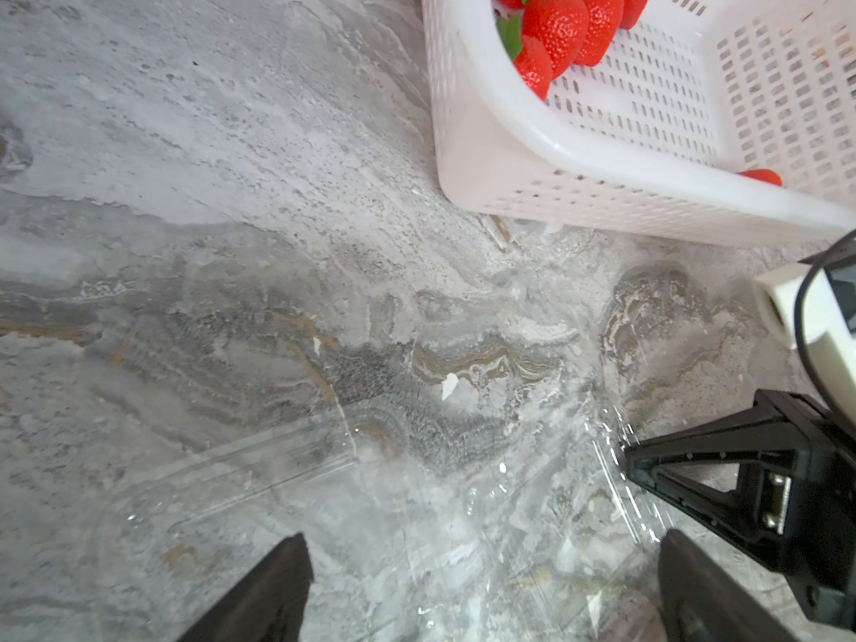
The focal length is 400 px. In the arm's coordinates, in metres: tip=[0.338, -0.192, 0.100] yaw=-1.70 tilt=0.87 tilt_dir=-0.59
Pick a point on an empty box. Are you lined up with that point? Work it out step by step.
Empty box: at (417, 513)
Where the gripper would land if lowered vertically: (387, 505)
Error right in the picture ≈ 0.013 m
Error up in the picture ≈ -0.004 m
Picture right, in the arm's axes = (cos(yaw), sin(yaw)) = (cos(-1.70), sin(-1.70)) = (-0.129, -0.992)
Picture up, in the arm's axes = (-sin(yaw), cos(yaw)) = (0.992, -0.129)
Move = error right × picture right + error up × picture up = 0.013 × (-0.129, -0.992) + (-0.004) × (0.992, -0.129) = (-0.006, -0.012) m
New position = tip + move = (0.338, -0.192) + (-0.006, -0.012) = (0.332, -0.204) m
Distance to move = √((-0.006)² + (-0.012)²) = 0.013 m
Lined up (within 0.02 m)? 0.013 < 0.02, so yes
